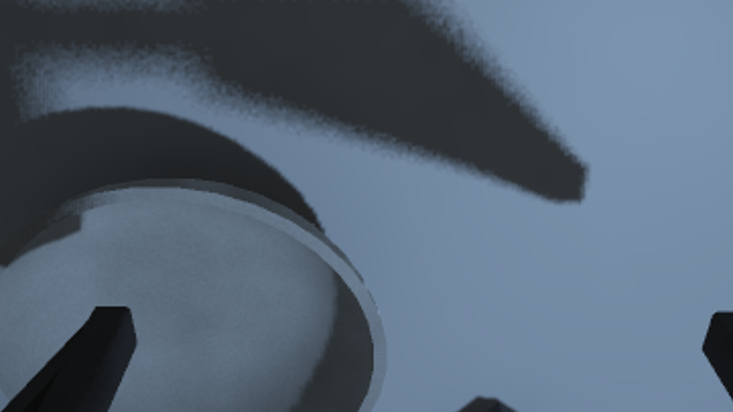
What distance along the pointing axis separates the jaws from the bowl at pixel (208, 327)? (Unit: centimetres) 3.6 centimetres or so.
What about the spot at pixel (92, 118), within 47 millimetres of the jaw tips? No.
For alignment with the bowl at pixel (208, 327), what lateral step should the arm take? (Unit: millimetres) That's 53 millimetres to the left.
